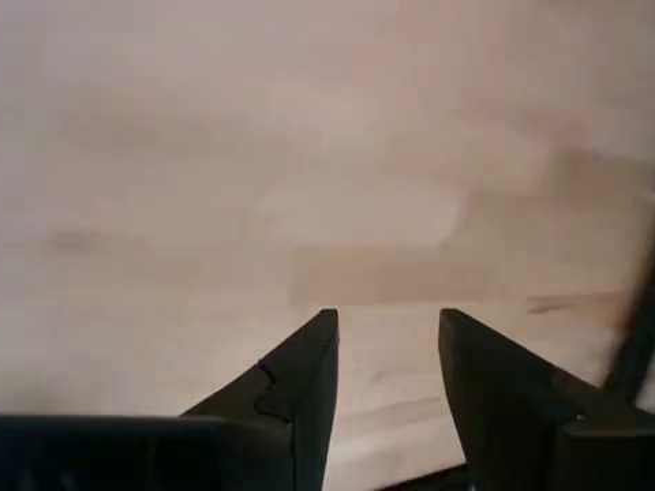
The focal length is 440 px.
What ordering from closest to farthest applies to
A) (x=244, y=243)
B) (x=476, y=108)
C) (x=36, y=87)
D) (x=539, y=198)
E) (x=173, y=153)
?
(x=36, y=87) < (x=173, y=153) < (x=244, y=243) < (x=476, y=108) < (x=539, y=198)

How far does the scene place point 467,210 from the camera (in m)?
0.352

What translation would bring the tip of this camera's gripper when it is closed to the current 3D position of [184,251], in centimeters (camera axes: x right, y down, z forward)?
(-9.4, -1.7, 14.8)

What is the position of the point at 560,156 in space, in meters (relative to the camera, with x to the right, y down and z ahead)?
(0.204, -0.078, 0.383)

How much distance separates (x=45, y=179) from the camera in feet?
0.703

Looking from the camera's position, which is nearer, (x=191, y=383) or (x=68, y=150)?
(x=68, y=150)

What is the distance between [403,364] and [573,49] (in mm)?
292

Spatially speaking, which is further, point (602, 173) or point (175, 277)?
point (602, 173)

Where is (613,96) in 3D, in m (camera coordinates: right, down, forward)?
(0.255, -0.133, 0.388)

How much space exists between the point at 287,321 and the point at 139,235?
11.4cm

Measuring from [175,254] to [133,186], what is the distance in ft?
0.147

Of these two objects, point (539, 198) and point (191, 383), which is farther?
point (539, 198)

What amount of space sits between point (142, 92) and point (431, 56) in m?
0.182

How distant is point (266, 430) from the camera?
0.167 ft

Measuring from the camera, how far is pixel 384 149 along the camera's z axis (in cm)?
29.7

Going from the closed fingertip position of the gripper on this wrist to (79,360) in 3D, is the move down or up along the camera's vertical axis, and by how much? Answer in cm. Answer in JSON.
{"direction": "down", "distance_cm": 4.5}

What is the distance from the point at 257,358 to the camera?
30.4cm

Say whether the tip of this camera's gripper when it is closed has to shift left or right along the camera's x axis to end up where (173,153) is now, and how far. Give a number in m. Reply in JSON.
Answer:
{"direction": "left", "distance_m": 0.094}

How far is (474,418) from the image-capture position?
0.072 m

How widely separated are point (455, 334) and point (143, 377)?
238mm

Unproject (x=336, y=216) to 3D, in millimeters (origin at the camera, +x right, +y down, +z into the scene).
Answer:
(6, -20, 297)

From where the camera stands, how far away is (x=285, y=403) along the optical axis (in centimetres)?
6.3

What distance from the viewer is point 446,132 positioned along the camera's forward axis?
31.7cm

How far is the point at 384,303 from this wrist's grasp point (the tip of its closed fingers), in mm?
237

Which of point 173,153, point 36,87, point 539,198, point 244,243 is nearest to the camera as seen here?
point 36,87

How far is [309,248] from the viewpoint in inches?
11.63

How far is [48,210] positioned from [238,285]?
111 millimetres
